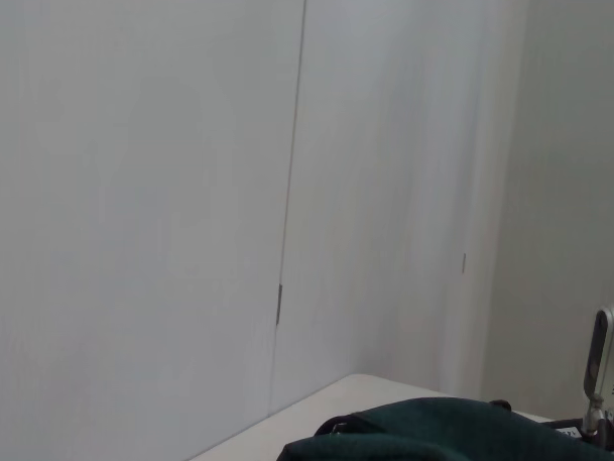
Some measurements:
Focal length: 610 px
How far is it from the spot at pixel 322,223 over to the spot at pixel 91,195 (millimeters)?
about 334 mm
camera distance: the spot at pixel 69,89 less than the spot at pixel 551,247? Yes or no?
yes
How much is the distance from the spot at pixel 86,129 to the spot at pixel 69,89 (millimeters)?
about 27 mm
Depth estimate for the spot at pixel 322,223, please. Answer in millimeters.
about 696 mm
Find the depth of the spot at pixel 168,309. Answer in millimeters.
about 483 mm
Could you estimate how far the spot at pixel 86,129 is from the camera (millimeters)?
about 394 mm
At what distance from the camera does the spot at pixel 64,376 appear (millimeters)?
about 401 mm
Give me the direct distance from the spot at pixel 551,247 to the spot at pixel 168,309. Answer in millimeters.
about 1299 mm
